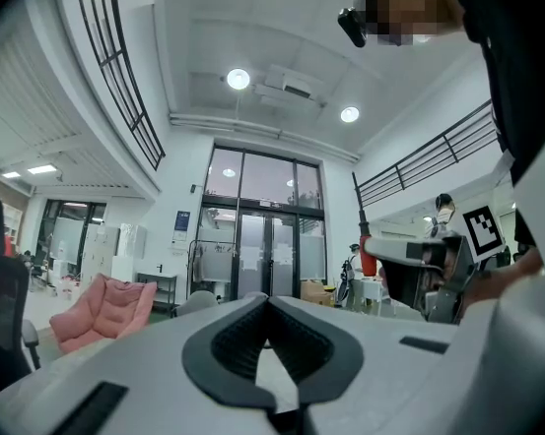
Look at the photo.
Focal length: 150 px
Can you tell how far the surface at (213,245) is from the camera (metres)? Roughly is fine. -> 3.29 metres
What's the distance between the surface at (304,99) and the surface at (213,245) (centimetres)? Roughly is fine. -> 445 centimetres
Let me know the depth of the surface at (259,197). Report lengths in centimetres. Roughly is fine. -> 413 centimetres
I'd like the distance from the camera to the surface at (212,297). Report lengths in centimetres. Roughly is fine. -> 143 centimetres
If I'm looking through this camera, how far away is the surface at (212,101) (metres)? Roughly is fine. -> 3.64 metres
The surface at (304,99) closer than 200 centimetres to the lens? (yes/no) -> no
